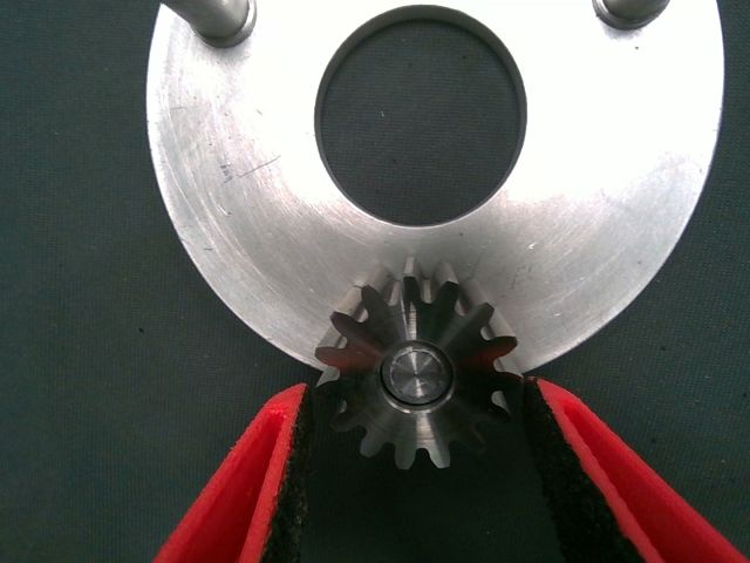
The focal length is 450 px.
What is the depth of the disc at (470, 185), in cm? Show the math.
Physical size ≈ 13.4 cm
Edge pixels: (159, 185), (702, 185)
Size in the image = 702 - 159 = 543 px
Distance from the camera = focal length × physical size / size in the image = 450 × 13.4 / 543 = 11.1 cm
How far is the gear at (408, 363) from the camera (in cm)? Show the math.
Physical size ≈ 3.6 cm
Edge pixels: (349, 308), (476, 426)
Size in the image = √((476 - 349)² + (426 - 308)²) = 173 px
Distance from the camera = focal length × physical size / size in the image = 450 × 3.6 / 173 = 9.4 cm
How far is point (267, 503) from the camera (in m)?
0.064
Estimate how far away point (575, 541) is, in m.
0.072
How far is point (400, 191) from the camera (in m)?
0.115
